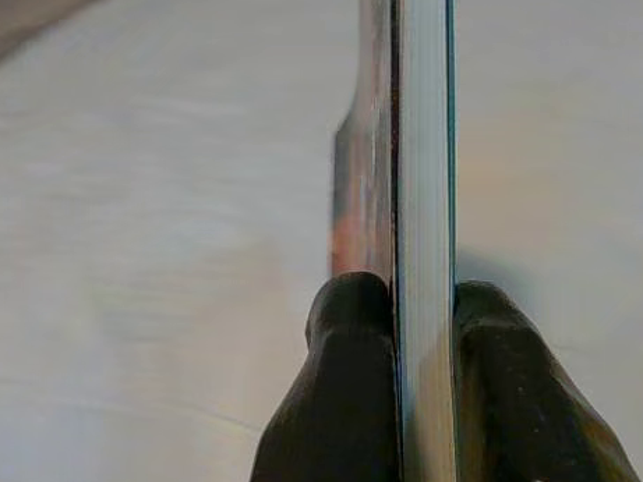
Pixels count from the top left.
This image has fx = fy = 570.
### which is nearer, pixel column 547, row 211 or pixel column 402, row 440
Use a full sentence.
Of pixel column 402, row 440 and pixel column 547, row 211, the one nearer the lens is pixel column 402, row 440.

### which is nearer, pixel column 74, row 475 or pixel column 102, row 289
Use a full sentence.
Of pixel column 102, row 289 and pixel column 74, row 475, the one nearer the lens is pixel column 74, row 475.

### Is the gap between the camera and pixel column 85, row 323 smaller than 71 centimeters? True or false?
True

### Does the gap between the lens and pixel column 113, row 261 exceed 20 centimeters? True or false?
True

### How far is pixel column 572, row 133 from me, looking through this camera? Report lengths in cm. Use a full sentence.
Looking through the camera, pixel column 572, row 133 is about 34.4 centimeters away.

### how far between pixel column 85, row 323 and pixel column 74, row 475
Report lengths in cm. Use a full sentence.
The distance from pixel column 85, row 323 to pixel column 74, row 475 is 9.0 centimeters.

